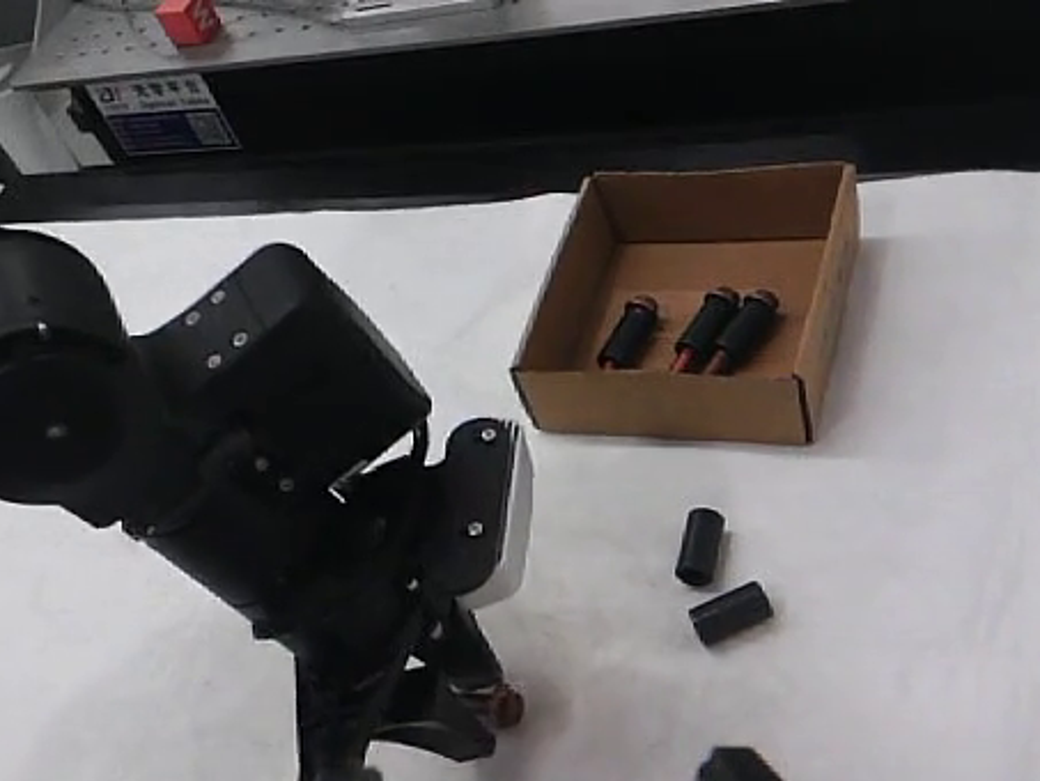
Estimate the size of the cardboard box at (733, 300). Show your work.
Real span ≈ 15.5 cm
Opposite edges: (543, 293), (844, 305)
Span in the image = sqrt((844 - 543)^2 + (305 - 293)^2) = 301 px
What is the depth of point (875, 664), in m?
0.474
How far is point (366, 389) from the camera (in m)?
0.358
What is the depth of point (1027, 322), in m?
0.554
